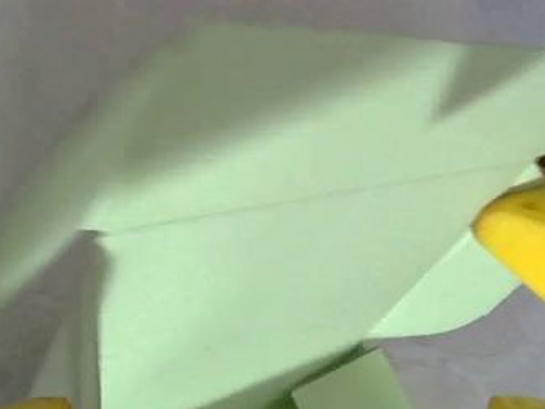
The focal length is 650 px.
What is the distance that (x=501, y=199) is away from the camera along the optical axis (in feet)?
0.630

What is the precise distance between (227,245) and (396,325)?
0.124 metres

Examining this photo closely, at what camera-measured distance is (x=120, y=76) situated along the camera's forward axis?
26.5cm

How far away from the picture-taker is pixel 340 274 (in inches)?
6.96

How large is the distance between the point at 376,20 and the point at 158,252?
311 mm

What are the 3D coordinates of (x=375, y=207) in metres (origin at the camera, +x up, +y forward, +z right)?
(-0.001, 0.154, 0.024)

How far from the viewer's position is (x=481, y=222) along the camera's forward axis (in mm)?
197

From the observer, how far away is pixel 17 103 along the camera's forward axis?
23.3 centimetres

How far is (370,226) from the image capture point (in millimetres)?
161

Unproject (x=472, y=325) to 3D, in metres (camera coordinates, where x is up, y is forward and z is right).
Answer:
(-0.068, 0.367, 0.113)

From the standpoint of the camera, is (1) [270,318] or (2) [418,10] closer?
(1) [270,318]

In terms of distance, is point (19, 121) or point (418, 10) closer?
point (19, 121)

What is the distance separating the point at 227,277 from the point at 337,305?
61 millimetres

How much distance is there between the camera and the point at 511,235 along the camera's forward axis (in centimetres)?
19.3

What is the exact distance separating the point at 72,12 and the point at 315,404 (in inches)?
7.08

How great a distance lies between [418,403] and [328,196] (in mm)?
216

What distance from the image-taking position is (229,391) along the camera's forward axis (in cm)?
20.7

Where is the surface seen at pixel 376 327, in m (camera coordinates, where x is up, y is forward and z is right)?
(-0.044, 0.235, 0.038)

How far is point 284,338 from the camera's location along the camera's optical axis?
0.195 m

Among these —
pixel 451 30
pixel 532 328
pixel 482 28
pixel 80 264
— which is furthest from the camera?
pixel 482 28

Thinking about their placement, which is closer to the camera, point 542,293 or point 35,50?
point 542,293

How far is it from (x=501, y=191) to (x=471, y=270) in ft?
0.139

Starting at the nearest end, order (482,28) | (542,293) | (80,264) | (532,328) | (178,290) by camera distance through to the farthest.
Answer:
(178,290) → (542,293) → (80,264) → (532,328) → (482,28)
